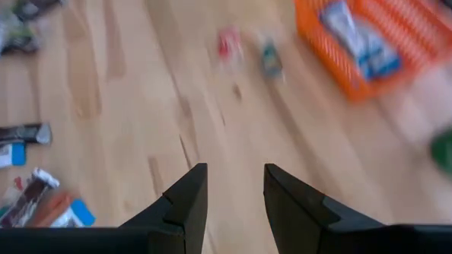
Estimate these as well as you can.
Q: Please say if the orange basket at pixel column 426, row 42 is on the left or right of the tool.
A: right
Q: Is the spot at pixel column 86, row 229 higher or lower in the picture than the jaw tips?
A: lower
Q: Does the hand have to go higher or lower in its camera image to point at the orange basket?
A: up
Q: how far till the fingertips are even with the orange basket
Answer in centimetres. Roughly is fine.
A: ~19 cm
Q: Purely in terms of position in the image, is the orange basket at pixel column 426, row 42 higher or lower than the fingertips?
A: higher
